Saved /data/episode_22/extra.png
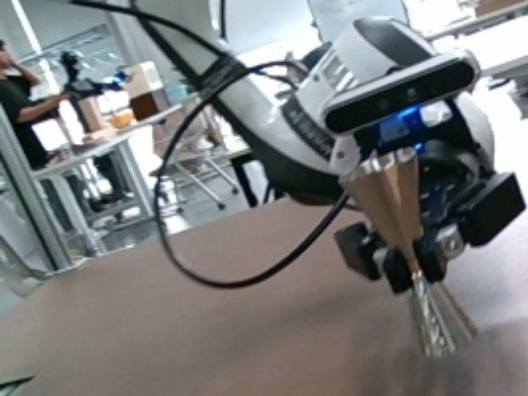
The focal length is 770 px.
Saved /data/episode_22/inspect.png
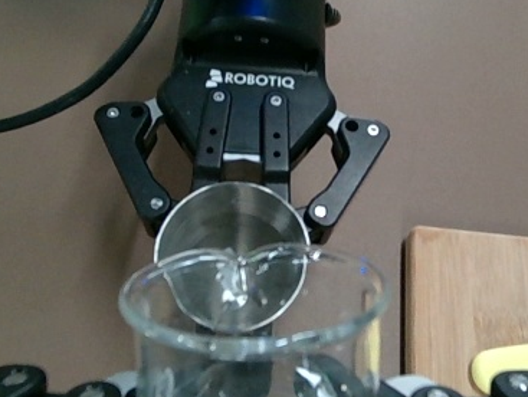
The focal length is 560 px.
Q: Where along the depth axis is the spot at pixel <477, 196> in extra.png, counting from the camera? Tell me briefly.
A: Roughly 46.0 centimetres from the viewpoint.
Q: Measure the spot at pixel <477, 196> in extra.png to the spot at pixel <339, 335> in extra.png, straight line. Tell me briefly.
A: Just about 26.3 centimetres.
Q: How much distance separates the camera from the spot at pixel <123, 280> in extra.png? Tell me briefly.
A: Close to 122.5 centimetres.
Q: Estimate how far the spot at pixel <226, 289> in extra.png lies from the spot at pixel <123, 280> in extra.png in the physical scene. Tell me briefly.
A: Roughly 32.0 centimetres.
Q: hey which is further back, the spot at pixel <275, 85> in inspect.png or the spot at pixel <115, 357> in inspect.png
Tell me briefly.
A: The spot at pixel <115, 357> in inspect.png, by depth.
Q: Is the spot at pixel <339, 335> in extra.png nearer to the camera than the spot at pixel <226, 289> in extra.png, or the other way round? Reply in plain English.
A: The spot at pixel <339, 335> in extra.png, by the look of it.
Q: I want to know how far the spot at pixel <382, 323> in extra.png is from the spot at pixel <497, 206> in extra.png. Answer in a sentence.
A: It's about 23.9 centimetres.
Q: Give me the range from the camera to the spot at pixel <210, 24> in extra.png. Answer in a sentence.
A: I'd say 63.3 centimetres.
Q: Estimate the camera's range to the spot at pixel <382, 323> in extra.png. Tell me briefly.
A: Close to 67.0 centimetres.
